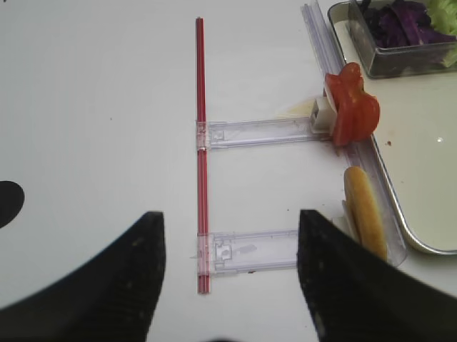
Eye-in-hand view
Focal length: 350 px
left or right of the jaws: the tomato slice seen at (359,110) right
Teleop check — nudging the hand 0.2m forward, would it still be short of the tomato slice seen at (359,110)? yes
